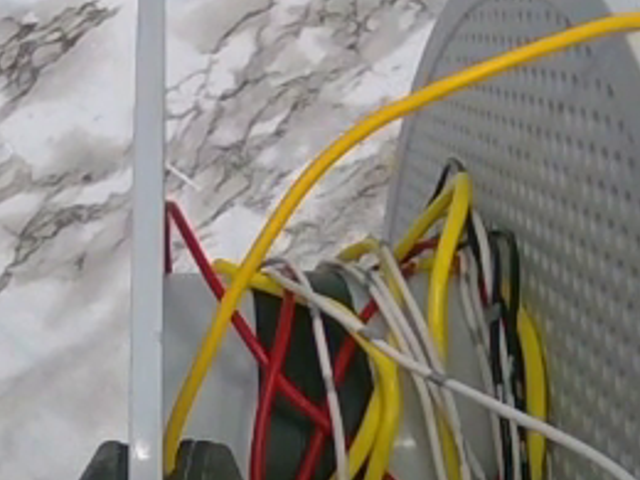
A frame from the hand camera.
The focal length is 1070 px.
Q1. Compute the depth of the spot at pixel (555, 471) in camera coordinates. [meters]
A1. 0.155

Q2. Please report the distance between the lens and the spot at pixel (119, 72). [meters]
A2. 0.460

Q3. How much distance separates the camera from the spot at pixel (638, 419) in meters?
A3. 0.135

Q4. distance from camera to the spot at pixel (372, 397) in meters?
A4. 0.162

